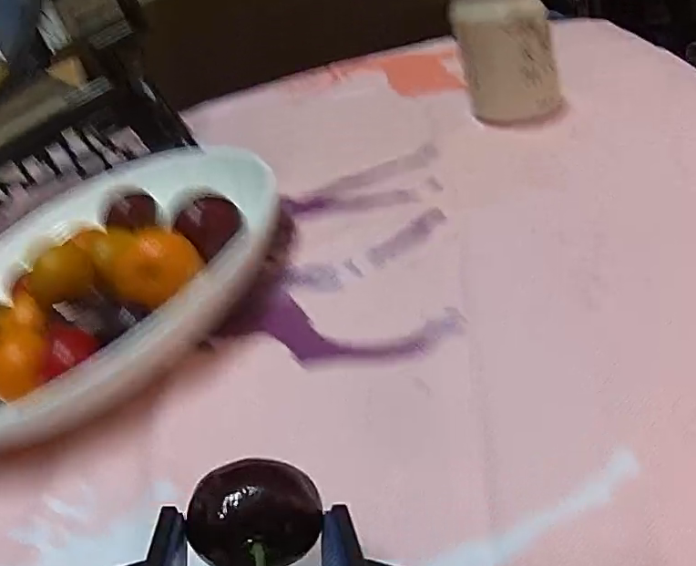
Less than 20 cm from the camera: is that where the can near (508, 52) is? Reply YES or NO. NO.
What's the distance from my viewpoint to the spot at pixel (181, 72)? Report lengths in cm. 110.9 cm.
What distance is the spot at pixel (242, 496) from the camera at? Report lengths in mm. 112 mm.
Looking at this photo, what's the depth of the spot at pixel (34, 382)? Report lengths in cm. 21.5 cm.
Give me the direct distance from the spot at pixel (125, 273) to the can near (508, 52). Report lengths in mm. 260 mm.
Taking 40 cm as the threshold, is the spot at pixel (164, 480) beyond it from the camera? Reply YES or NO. NO.
